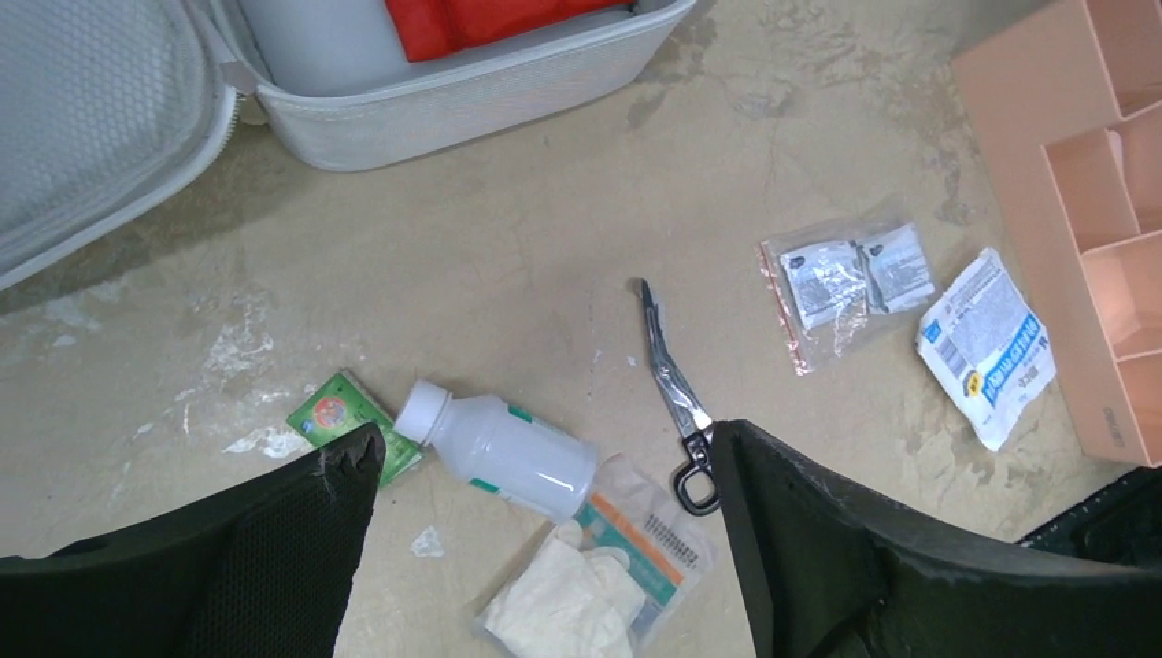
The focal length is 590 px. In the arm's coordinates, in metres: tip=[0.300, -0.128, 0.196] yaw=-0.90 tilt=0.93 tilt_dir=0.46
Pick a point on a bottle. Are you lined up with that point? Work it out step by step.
Bottle: pixel (502, 448)
Going straight down, the gripper lands at: (492, 405)
Offset right in the picture ≈ 0.004 m
Offset up in the picture ≈ -0.020 m
Picture right, in the arm's axes = (cos(yaw), sin(yaw)) = (cos(-0.90), sin(-0.90)) = (0.622, -0.783)
Picture up, in the arm's axes = (-sin(yaw), cos(yaw)) = (0.783, 0.622)
Move = offset right × picture right + offset up × picture up = 0.004 × (0.622, -0.783) + (-0.020) × (0.783, 0.622) = (-0.013, -0.016) m
Goal = tip + move = (0.300, -0.128) + (-0.013, -0.016) = (0.287, -0.144) m
Distance to move = √((-0.013)² + (-0.016)²) = 0.021 m
Lined up (within 0.02 m)? 0.021 ≥ 0.02, so no
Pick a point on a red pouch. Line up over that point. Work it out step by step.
Red pouch: pixel (429, 30)
Going straight down, the gripper lands at: (492, 405)
Offset right in the picture ≈ -0.035 m
Offset up in the picture ≈ 0.190 m
Picture right, in the arm's axes = (cos(yaw), sin(yaw)) = (cos(-0.90), sin(-0.90)) = (0.622, -0.783)
Picture up, in the arm's axes = (-sin(yaw), cos(yaw)) = (0.783, 0.622)
Move = offset right × picture right + offset up × picture up = -0.035 × (0.622, -0.783) + 0.190 × (0.783, 0.622) = (0.127, 0.146) m
Goal = tip + move = (0.300, -0.128) + (0.127, 0.146) = (0.427, 0.018) m
Distance to move = √(0.127² + 0.146²) = 0.194 m
Lined up to begin with (within 0.02 m)? 0.194 ≥ 0.02, so no
